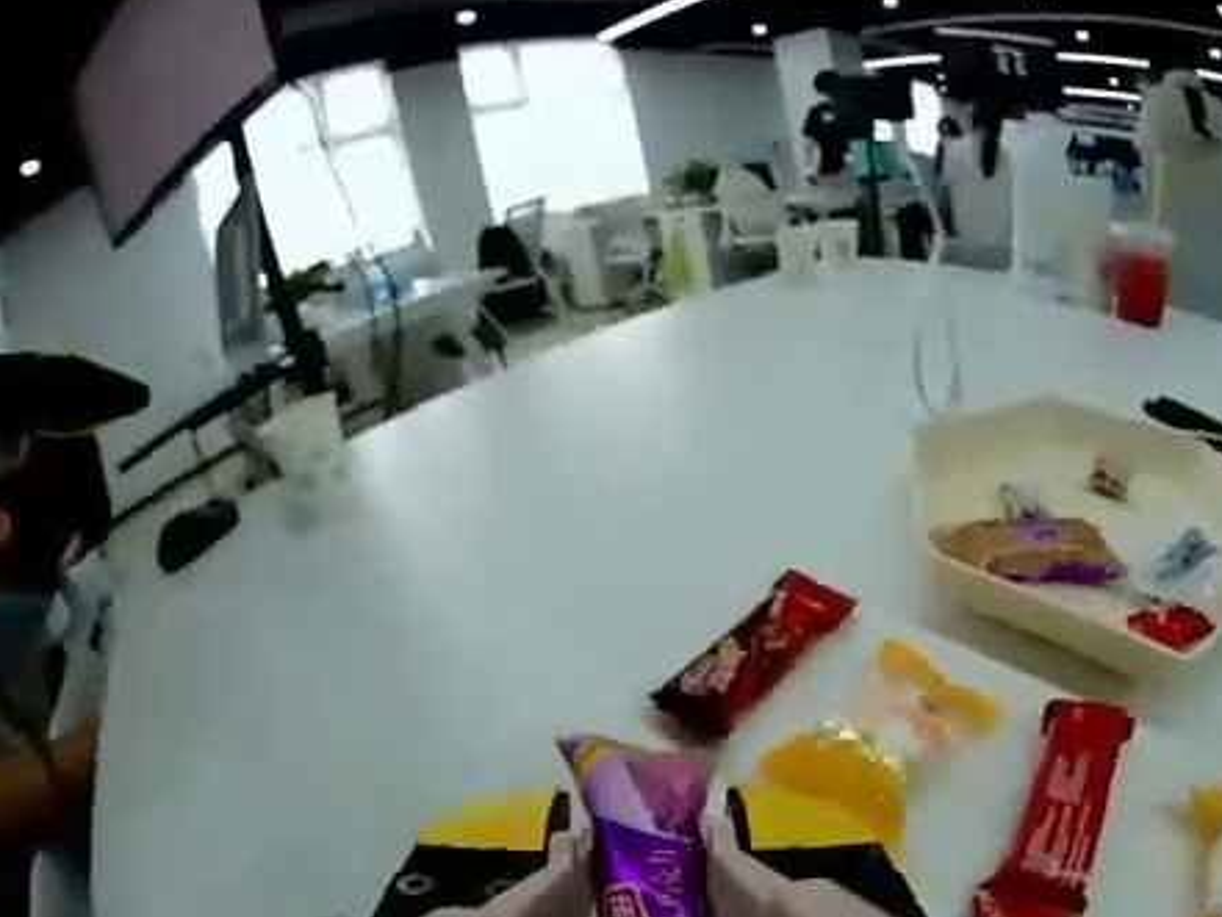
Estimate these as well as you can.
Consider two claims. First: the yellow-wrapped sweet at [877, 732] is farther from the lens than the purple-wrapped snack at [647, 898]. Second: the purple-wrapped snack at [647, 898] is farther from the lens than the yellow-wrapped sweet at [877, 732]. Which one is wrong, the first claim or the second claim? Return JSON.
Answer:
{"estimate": "the second claim"}
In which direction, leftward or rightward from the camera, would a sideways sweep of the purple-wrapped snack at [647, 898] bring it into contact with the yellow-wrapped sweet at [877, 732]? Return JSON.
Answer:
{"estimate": "rightward"}
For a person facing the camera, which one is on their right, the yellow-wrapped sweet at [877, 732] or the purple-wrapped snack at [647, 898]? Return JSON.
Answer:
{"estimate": "the purple-wrapped snack"}
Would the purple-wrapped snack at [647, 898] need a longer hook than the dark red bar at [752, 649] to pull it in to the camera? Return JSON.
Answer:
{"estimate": "no"}
